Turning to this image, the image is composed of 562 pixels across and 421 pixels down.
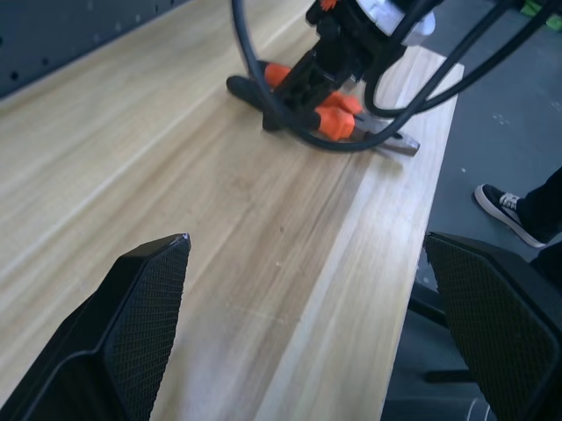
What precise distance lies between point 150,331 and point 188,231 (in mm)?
130

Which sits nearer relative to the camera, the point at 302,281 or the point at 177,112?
the point at 302,281

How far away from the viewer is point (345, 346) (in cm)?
18.0

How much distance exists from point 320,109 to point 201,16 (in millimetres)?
180

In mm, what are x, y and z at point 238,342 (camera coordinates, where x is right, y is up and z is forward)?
(-21, -64, 171)

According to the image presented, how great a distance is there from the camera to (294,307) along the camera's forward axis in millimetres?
187

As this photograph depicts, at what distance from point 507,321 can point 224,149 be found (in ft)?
0.674

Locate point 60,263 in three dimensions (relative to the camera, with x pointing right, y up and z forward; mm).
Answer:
(-113, -26, 175)

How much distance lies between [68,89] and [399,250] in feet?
0.847

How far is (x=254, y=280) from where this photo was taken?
19.1 cm

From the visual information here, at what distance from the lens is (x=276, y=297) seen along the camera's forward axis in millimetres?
188

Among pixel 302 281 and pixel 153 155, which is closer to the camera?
pixel 302 281

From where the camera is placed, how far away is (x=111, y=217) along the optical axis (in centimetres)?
19.6

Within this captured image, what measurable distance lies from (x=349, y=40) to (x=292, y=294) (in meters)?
0.148

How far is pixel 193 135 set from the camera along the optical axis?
0.245m

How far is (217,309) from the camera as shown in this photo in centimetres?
17.8

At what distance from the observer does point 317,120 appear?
0.260 m

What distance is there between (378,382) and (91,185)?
0.193 metres

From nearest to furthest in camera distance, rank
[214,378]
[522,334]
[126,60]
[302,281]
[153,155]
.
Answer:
[522,334], [214,378], [302,281], [153,155], [126,60]

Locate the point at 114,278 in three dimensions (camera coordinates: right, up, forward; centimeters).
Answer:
(-3.5, -1.4, 7.2)

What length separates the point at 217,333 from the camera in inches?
6.72

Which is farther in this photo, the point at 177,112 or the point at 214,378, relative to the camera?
the point at 177,112

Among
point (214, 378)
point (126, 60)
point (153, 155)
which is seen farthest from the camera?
point (126, 60)
